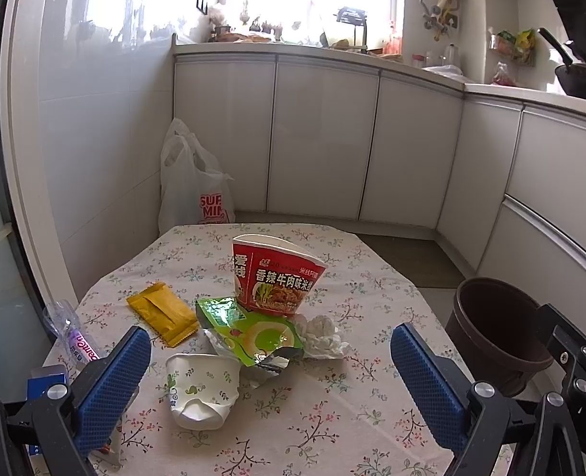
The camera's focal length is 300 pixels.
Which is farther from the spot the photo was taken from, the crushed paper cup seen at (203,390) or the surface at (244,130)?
The surface at (244,130).
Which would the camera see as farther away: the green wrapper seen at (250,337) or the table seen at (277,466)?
The green wrapper.
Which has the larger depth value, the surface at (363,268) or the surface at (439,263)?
The surface at (439,263).
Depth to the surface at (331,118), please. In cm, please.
106.8 cm.
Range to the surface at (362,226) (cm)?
128.5 cm.
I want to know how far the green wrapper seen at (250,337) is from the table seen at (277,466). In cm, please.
15.4 cm.
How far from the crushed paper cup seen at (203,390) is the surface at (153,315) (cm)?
16.3 cm.
